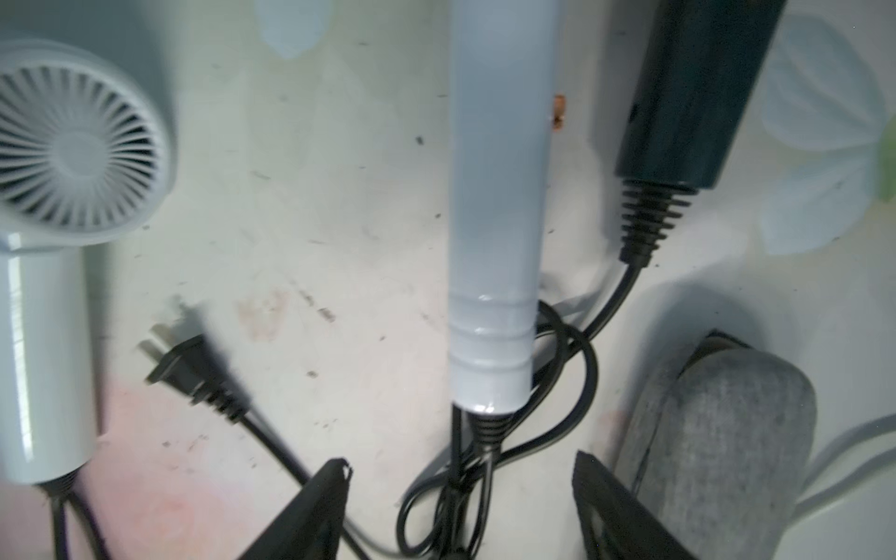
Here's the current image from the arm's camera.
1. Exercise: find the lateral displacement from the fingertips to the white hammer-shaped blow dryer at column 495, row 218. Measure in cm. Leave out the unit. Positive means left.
-1.4
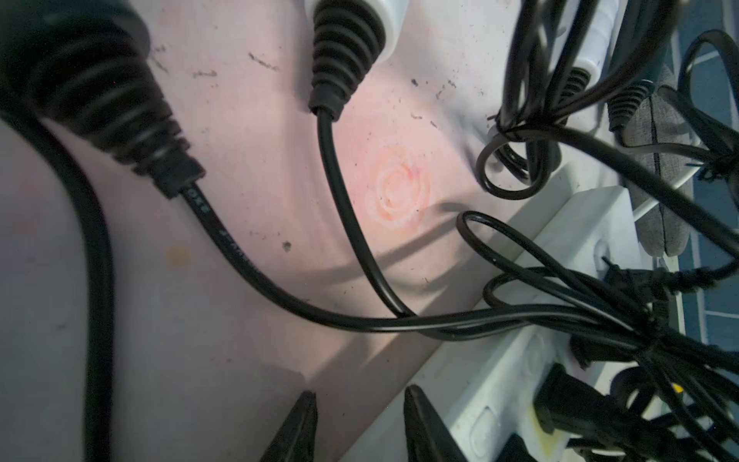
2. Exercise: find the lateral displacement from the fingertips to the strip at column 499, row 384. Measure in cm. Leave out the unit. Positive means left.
-5.7
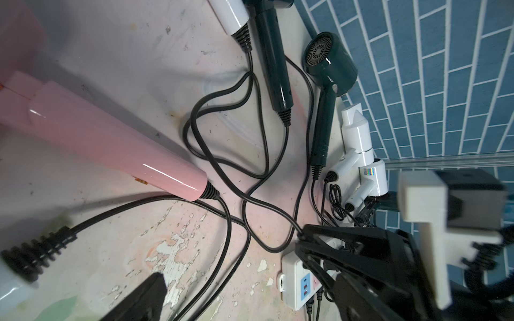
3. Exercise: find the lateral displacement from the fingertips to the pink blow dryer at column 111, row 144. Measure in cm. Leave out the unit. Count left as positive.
9.7
